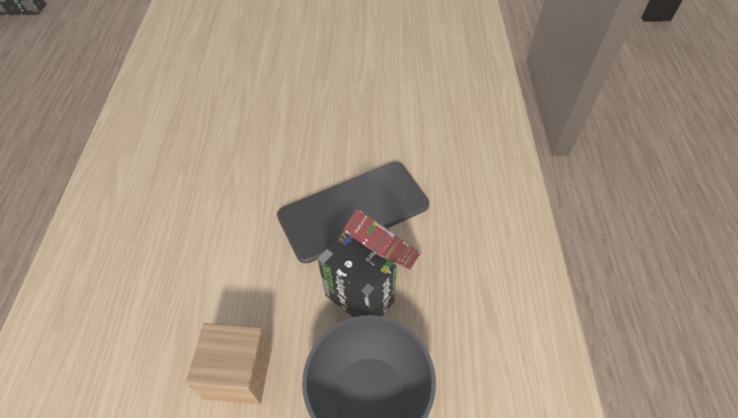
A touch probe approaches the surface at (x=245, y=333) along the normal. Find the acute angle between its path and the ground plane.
roughly 90 deg
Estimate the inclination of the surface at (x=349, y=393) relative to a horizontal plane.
roughly 0 deg
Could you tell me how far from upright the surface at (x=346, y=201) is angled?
roughly 90 deg
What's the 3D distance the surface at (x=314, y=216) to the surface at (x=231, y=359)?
roughly 18 cm
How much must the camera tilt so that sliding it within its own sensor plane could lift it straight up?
roughly 55 deg
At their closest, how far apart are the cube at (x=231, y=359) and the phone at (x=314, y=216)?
roughly 9 cm
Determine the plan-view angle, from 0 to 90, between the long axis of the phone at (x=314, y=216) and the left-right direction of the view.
roughly 27 deg
